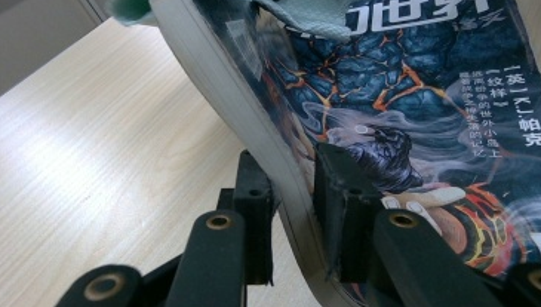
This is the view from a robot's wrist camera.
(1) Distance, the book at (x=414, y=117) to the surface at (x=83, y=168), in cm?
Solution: 24.6 cm.
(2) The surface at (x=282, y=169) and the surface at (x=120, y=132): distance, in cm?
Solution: 22.9 cm.
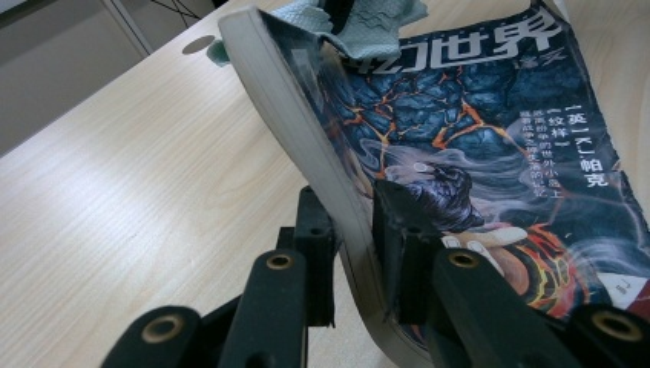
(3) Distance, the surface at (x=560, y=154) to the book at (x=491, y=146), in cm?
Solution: 3.2 cm.
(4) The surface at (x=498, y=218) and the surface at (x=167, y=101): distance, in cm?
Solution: 34.5 cm.
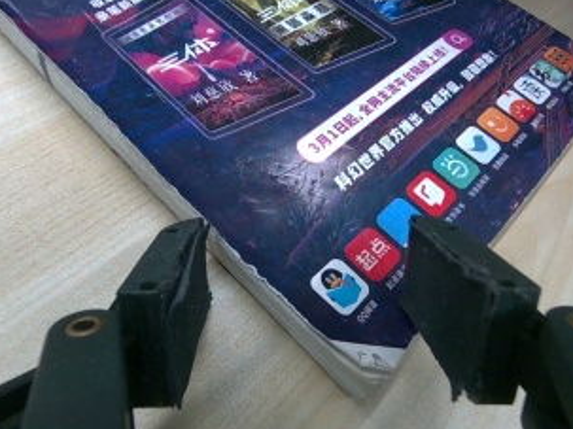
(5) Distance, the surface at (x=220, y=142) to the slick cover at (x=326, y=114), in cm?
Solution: 3.7 cm.
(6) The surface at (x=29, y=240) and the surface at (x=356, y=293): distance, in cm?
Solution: 8.9 cm.
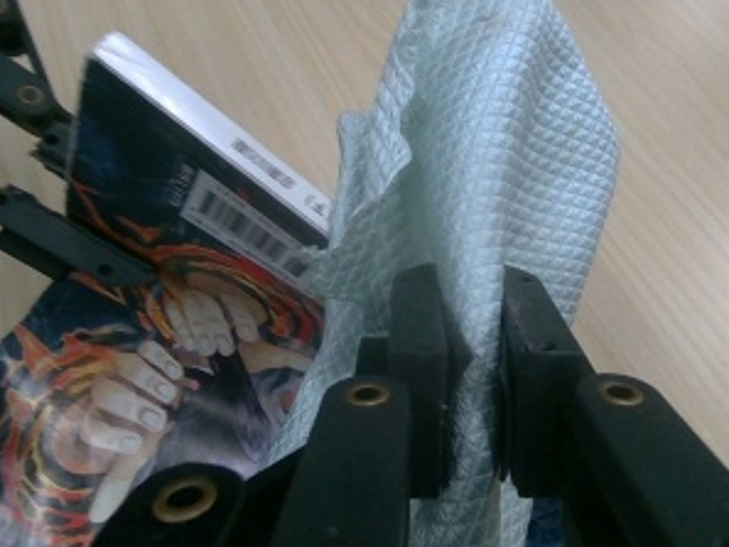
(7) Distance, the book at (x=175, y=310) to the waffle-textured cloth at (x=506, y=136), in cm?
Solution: 11.6 cm.
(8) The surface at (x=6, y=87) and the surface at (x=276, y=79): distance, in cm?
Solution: 16.0 cm.
